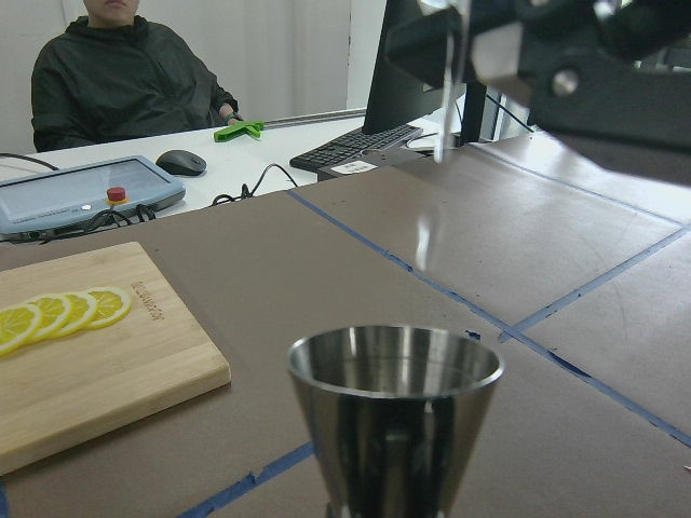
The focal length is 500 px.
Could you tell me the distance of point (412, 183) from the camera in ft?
2.543

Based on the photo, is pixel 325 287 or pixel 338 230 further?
pixel 338 230

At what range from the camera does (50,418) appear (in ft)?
1.076

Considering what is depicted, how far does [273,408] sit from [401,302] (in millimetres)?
179

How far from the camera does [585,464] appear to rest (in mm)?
338

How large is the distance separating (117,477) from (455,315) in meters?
0.310

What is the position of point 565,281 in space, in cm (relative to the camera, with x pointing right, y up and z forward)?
(23.8, -2.1, 54.7)

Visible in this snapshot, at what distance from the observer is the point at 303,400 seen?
11.3 centimetres

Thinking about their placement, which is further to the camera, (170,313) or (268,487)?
(170,313)

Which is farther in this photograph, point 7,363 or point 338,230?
point 338,230

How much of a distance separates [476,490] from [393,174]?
0.569 meters

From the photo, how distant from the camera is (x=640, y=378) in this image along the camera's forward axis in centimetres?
41.6

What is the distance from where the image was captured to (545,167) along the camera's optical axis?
879mm

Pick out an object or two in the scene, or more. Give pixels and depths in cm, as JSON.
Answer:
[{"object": "jigger", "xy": [394, 417], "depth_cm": 10.0}]

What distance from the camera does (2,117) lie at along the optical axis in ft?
6.807

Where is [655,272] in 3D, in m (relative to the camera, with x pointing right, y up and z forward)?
(0.354, -0.012, 0.573)

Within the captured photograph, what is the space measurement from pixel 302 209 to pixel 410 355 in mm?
546

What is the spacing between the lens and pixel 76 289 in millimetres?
455
